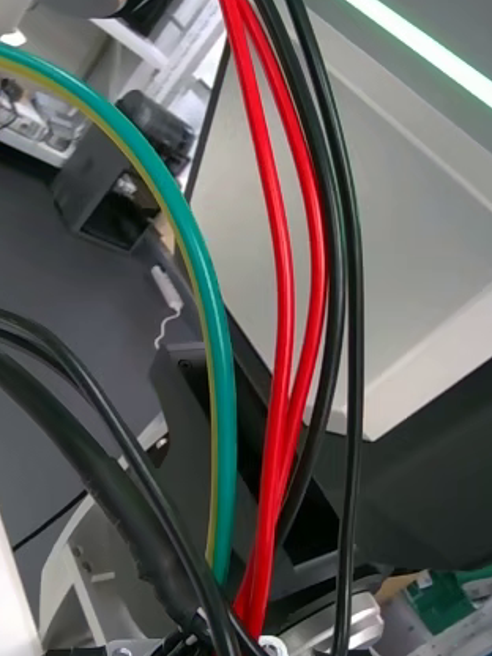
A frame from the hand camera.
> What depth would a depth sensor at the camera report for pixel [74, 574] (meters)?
The depth is 0.420 metres.
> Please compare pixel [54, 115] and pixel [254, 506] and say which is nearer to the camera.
It looks like pixel [254, 506] is nearer.
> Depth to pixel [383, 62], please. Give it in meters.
Depth: 0.159 metres.
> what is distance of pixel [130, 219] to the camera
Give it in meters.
Close to 3.229 metres.
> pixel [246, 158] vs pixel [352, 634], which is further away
Pixel [352, 634], it's more distant.
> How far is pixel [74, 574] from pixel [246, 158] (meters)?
Estimated: 0.334 metres.
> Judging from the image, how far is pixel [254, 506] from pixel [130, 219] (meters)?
Somewhere around 3.093 metres.
